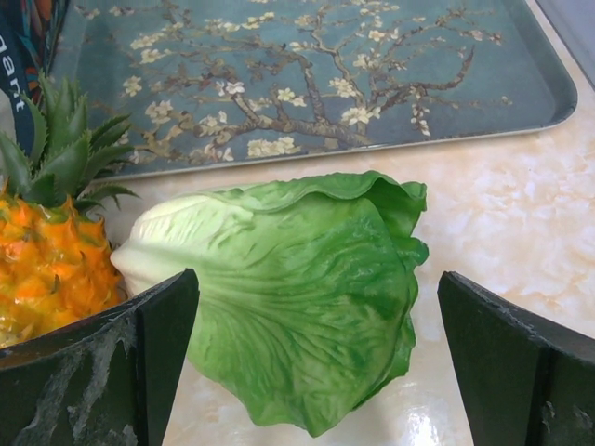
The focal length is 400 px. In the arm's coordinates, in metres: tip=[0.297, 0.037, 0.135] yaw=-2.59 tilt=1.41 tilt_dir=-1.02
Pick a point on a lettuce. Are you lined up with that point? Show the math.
Lettuce: pixel (298, 279)
Where the gripper would land, going straight down: (322, 314)
Offset right in the picture ≈ -0.010 m
Offset up in the picture ≈ 0.016 m
Picture right, in the arm's axes = (cos(yaw), sin(yaw)) = (cos(-2.59), sin(-2.59)) = (-0.852, -0.524)
Picture up, in the arm's axes = (-sin(yaw), cos(yaw)) = (0.524, -0.852)
Move = offset right × picture right + offset up × picture up = -0.010 × (-0.852, -0.524) + 0.016 × (0.524, -0.852) = (0.017, -0.008) m
Goal = tip + move = (0.297, 0.037) + (0.017, -0.008) = (0.314, 0.029) m
Distance to move = √(0.017² + (-0.008)²) = 0.019 m
Lined up (within 0.02 m)? 0.019 < 0.02, so yes
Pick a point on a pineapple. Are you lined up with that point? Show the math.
Pineapple: pixel (9, 259)
Where the gripper would land, going straight down: (322, 314)
Offset right in the picture ≈ -0.147 m
Offset up in the picture ≈ 0.024 m
Picture right, in the arm's axes = (cos(yaw), sin(yaw)) = (cos(-2.59), sin(-2.59)) = (-0.852, -0.524)
Picture up, in the arm's axes = (-sin(yaw), cos(yaw)) = (0.524, -0.852)
Move = offset right × picture right + offset up × picture up = -0.147 × (-0.852, -0.524) + 0.024 × (0.524, -0.852) = (0.138, 0.057) m
Goal = tip + move = (0.297, 0.037) + (0.138, 0.057) = (0.435, 0.094) m
Distance to move = √(0.138² + 0.057²) = 0.149 m
Lined up (within 0.02 m)? 0.149 ≥ 0.02, so no
